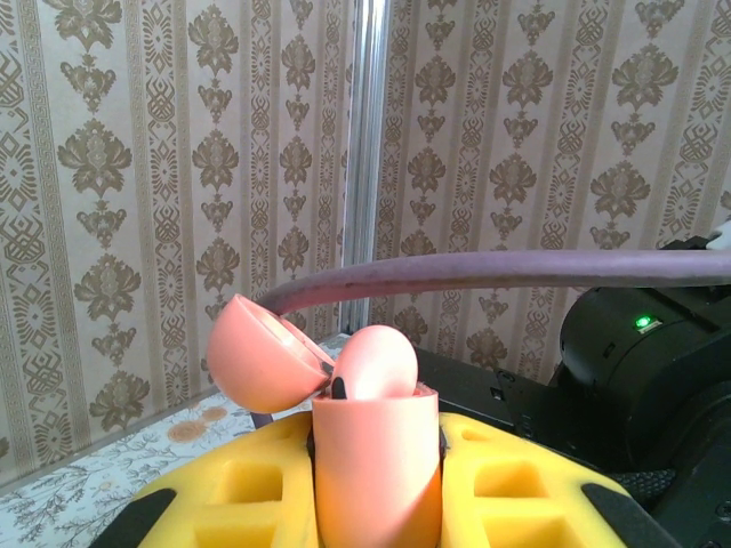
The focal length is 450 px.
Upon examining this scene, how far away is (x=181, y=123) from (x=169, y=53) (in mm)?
73

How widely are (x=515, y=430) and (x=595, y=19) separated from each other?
59.9 centimetres

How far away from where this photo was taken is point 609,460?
14.0 cm

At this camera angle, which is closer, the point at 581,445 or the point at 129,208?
the point at 581,445

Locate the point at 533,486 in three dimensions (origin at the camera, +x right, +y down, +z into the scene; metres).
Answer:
(0.024, 0.032, 0.066)

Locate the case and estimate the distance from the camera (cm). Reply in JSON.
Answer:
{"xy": [378, 450], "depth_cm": 6.5}

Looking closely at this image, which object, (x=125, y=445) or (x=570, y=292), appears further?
(x=570, y=292)

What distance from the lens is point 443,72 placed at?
67.5 centimetres

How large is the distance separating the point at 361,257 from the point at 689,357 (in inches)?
27.08

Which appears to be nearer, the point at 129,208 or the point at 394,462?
the point at 394,462

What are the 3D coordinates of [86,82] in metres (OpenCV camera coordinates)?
(-0.268, -0.182, 0.417)

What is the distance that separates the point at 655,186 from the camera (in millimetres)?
548

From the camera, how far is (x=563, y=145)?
0.599m

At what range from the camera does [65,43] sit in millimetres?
397

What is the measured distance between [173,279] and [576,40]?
592 millimetres

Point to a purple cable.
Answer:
[514,270]

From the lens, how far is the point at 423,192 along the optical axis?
2.402 feet

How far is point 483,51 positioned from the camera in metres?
0.636

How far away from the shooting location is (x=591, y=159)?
1.914 ft
